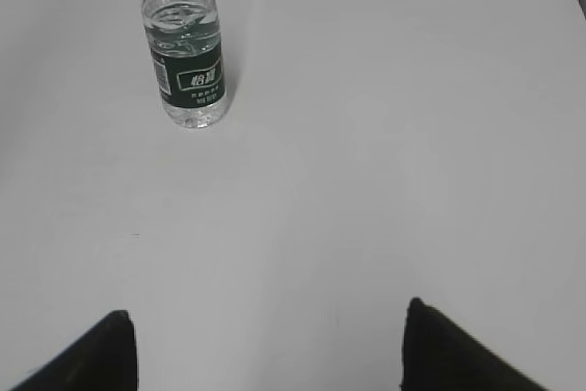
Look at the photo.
Centering the tool tip on the bottle seen at 186,61 calls for a sideways translation of 6.1 cm left.
Counting only the direction the gripper points, the bottle seen at 186,61 is ahead of the jaw tips by 33.9 cm.
